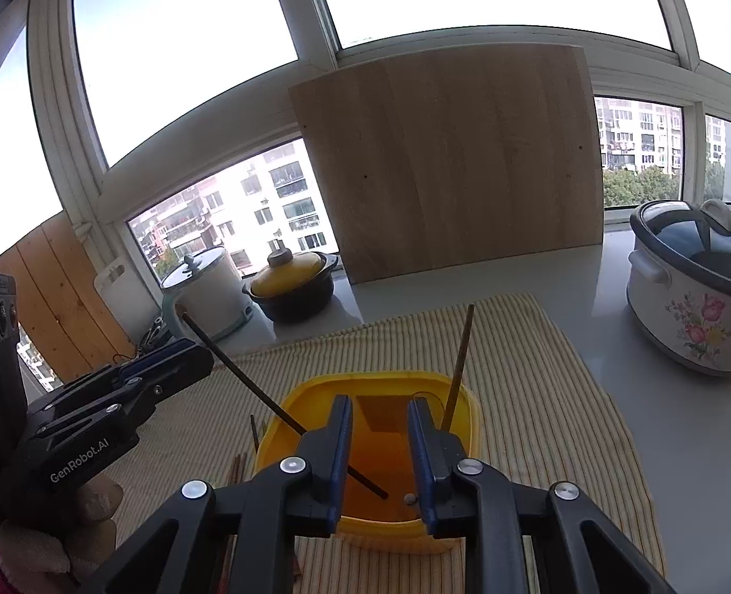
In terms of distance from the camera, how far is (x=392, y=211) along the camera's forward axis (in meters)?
0.593

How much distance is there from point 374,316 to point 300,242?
1.071 feet

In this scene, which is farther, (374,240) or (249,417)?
(374,240)

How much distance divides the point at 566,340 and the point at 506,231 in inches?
11.21

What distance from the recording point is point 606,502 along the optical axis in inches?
7.38

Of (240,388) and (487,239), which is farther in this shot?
(487,239)

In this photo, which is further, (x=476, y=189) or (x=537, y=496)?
(x=476, y=189)

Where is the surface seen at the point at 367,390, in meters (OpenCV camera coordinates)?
(0.001, 0.072, 0.243)

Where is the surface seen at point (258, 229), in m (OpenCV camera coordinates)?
(-0.261, -0.168, 0.752)

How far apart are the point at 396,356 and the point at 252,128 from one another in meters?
0.510

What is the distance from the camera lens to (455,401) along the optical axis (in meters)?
0.205

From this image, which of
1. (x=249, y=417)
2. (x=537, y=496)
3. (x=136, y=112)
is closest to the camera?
(x=537, y=496)

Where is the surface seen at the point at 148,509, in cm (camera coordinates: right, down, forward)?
(-30.8, 28.6, 30.1)

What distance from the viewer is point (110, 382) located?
18.4 cm

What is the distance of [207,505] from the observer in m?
0.059

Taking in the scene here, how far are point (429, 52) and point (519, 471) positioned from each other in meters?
0.622

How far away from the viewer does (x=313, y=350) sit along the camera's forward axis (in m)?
0.493

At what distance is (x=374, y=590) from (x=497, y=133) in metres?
0.666

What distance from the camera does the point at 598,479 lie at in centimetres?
21.0

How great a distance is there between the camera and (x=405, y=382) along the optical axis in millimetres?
230

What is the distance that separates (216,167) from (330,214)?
29.1 centimetres

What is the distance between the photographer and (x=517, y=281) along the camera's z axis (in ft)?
1.687

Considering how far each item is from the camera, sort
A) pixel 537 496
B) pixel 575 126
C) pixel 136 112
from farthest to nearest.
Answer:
pixel 136 112
pixel 575 126
pixel 537 496
